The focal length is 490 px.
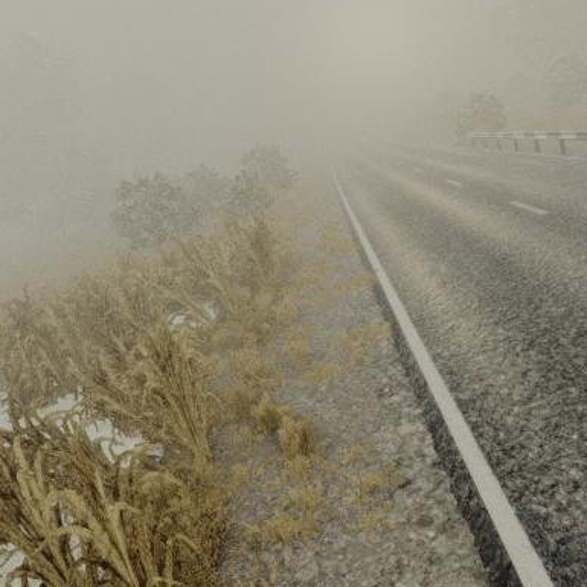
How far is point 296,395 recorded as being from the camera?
6664 millimetres

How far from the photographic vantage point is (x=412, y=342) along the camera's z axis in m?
6.71

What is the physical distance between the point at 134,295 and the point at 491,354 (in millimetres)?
6956

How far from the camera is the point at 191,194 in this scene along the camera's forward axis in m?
30.6

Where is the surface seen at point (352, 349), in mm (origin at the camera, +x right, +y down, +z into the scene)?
(886, 774, 7405)

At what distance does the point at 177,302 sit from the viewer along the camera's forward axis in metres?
10.5

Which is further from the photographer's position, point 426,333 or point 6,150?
point 6,150

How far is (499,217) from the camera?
35.0 ft

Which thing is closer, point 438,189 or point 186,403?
point 186,403

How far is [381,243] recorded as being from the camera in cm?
1193

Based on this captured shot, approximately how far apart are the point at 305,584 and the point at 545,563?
1.71m

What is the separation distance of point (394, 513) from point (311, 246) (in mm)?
10904

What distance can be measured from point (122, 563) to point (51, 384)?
7118mm

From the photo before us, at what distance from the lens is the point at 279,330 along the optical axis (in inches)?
349

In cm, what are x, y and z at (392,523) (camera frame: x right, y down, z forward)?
(80, 179, 418)

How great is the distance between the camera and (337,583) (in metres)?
3.93

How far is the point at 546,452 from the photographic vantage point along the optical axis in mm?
4169

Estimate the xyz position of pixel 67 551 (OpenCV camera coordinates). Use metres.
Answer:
(-1.68, 1.88, 3.98)

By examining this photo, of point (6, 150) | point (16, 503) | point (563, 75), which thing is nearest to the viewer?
point (16, 503)

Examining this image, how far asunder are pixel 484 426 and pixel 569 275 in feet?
11.1

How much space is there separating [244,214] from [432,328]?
19777mm

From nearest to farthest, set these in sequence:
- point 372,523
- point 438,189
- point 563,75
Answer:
point 372,523 → point 438,189 → point 563,75

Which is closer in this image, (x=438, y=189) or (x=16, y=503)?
(x=16, y=503)
